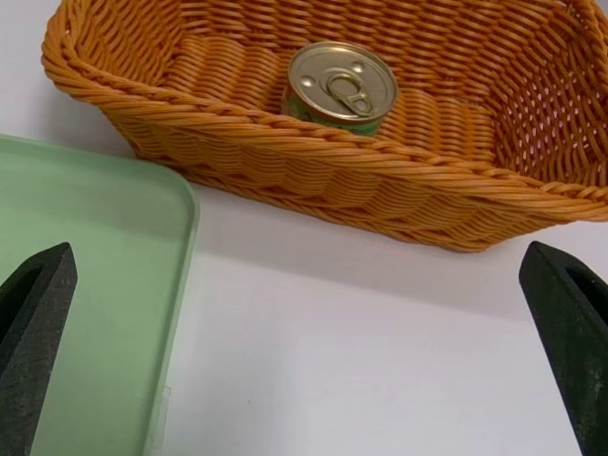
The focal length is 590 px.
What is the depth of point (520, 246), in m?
0.363
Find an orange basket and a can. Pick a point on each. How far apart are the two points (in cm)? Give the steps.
Orange basket: pixel (190, 47), depth ≈ 40.1 cm
Can: pixel (343, 83), depth ≈ 34.6 cm
Offset in the image plane ≈ 10.5 cm
Depth offset = 40.1 - 34.6 = 5.5 cm
Distance = sqrt(offset in the image plane^2 + depth offset^2) = sqrt(10.5^2 + 5.5^2) = 11.9 cm
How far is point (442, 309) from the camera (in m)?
0.330
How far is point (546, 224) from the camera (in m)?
0.289
